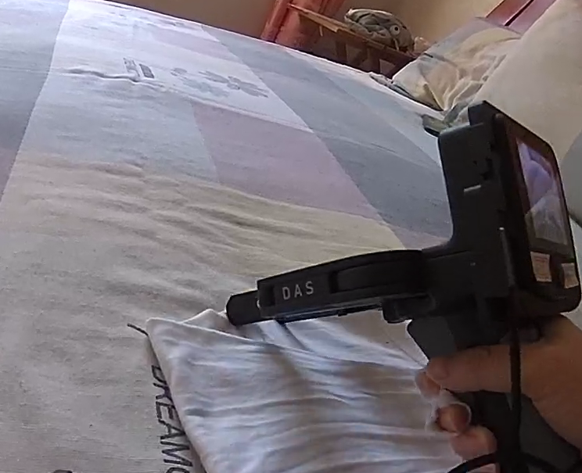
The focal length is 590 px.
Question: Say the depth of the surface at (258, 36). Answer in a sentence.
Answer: In this image, the depth of the surface at (258, 36) is roughly 2.369 m.

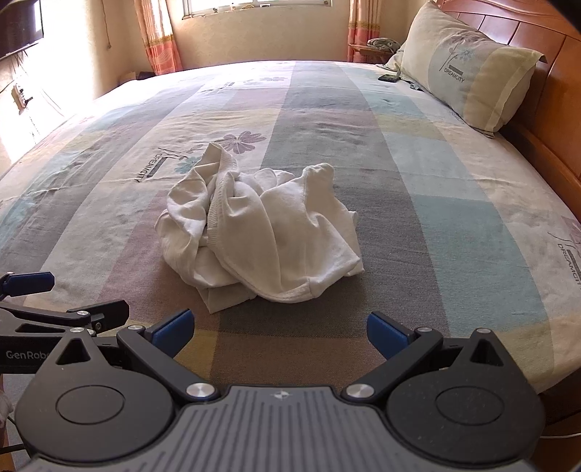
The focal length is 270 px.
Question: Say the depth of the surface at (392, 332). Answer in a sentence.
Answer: In this image, the depth of the surface at (392, 332) is roughly 0.104 m.

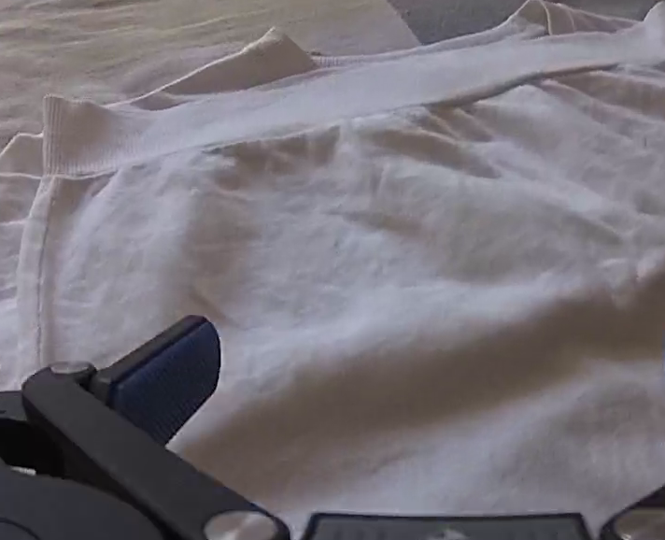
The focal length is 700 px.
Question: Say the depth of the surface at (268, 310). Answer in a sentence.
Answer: In this image, the depth of the surface at (268, 310) is roughly 0.217 m.

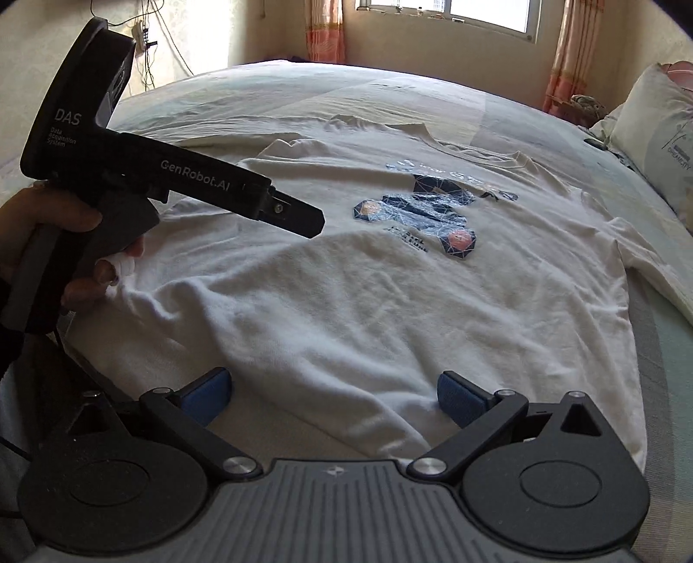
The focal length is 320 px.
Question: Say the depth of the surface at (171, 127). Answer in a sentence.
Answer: In this image, the depth of the surface at (171, 127) is roughly 0.459 m.

